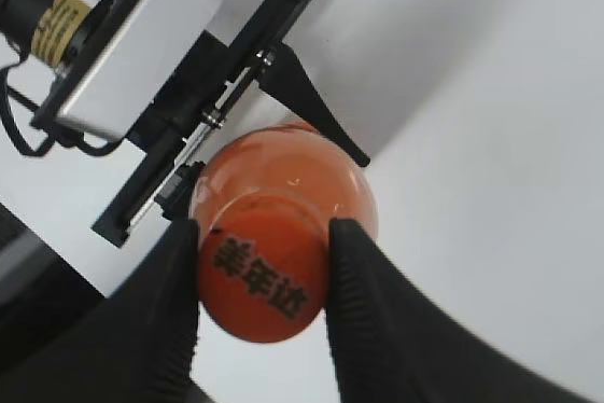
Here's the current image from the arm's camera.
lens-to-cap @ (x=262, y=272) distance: 10.8 centimeters
